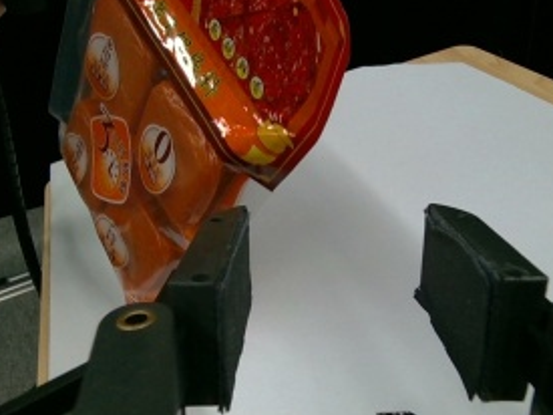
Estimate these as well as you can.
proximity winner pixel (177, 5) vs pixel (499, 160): pixel (177, 5)
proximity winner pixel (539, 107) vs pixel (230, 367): pixel (230, 367)
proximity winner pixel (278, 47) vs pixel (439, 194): pixel (278, 47)
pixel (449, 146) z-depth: 41.1 cm
